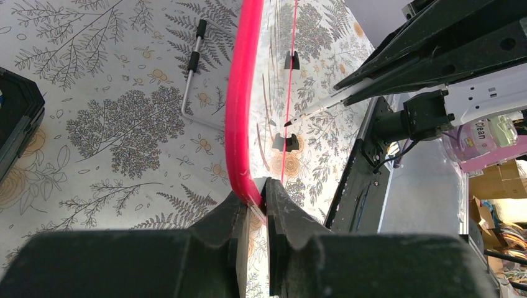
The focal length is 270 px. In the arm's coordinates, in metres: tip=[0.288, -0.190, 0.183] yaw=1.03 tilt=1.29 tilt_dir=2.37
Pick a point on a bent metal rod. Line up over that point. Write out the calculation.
Bent metal rod: pixel (193, 62)
Spot straight below the gripper: (162, 212)
Offset right in the picture ≈ 0.013 m
Offset up in the picture ≈ 0.186 m
Picture right, in the arm's axes = (cos(yaw), sin(yaw)) = (cos(1.03), sin(1.03)) = (0.515, 0.857)
Picture up, in the arm's axes = (-sin(yaw), cos(yaw)) = (-0.857, 0.515)
Move = offset right * picture right + offset up * picture up = 0.013 * (0.515, 0.857) + 0.186 * (-0.857, 0.515) = (-0.153, 0.107) m
Target = tip + move = (0.288, -0.190) + (-0.153, 0.107) = (0.135, -0.083) m
Length of the move = sqrt((-0.153)^2 + 0.107^2) = 0.187 m
Lined up before moving (within 0.02 m)? 0.187 >= 0.02, so no
